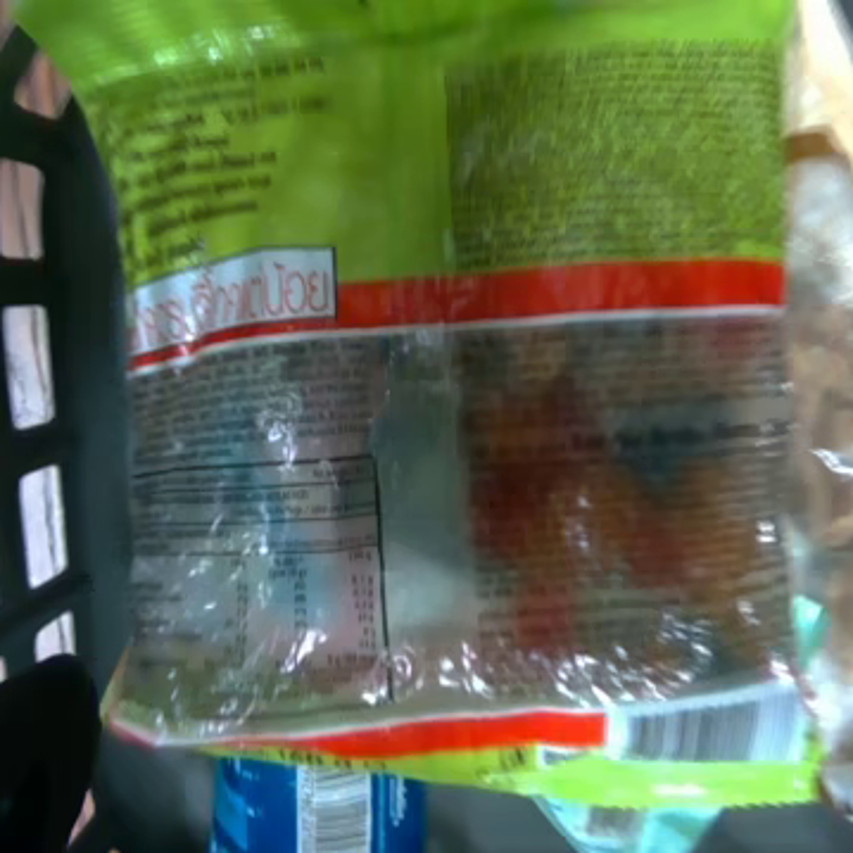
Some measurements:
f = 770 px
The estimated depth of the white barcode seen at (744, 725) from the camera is 5.5 inches.
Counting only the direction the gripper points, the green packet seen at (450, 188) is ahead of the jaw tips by 2.8 inches.
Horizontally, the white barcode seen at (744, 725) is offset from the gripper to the right.
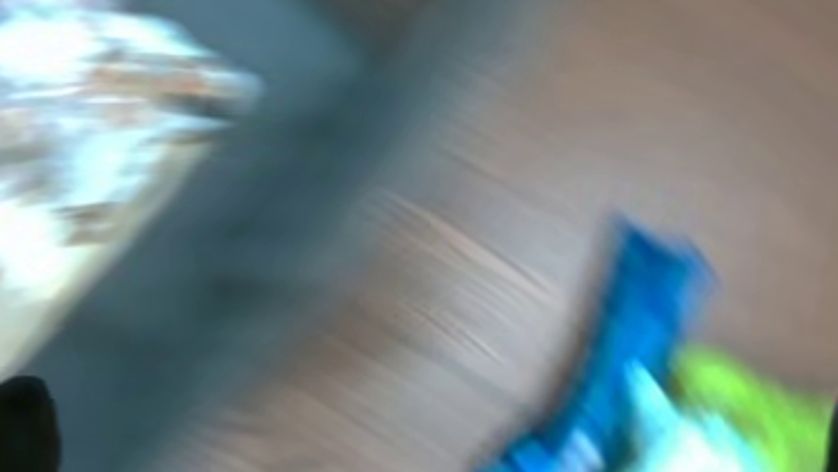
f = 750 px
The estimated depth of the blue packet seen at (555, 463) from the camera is 17.4 inches.
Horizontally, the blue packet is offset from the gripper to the right.
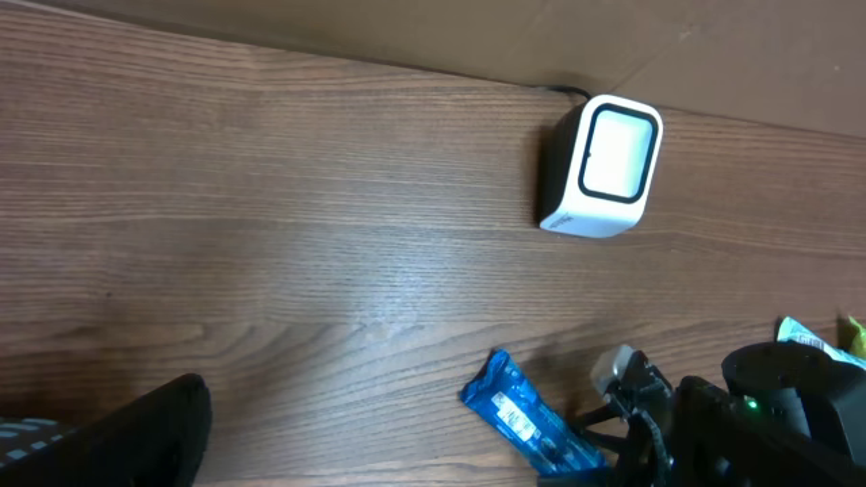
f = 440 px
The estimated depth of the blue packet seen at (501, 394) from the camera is 16.0 inches.
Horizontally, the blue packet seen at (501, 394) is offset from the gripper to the right.
